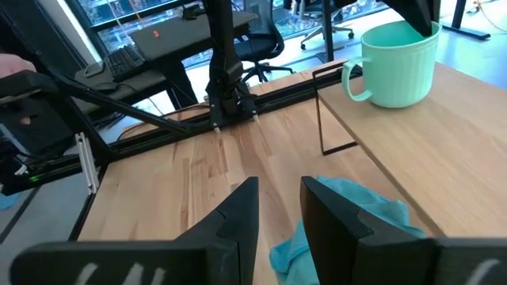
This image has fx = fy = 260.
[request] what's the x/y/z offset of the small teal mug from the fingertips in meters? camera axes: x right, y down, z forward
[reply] (0.152, -0.118, 0.185)
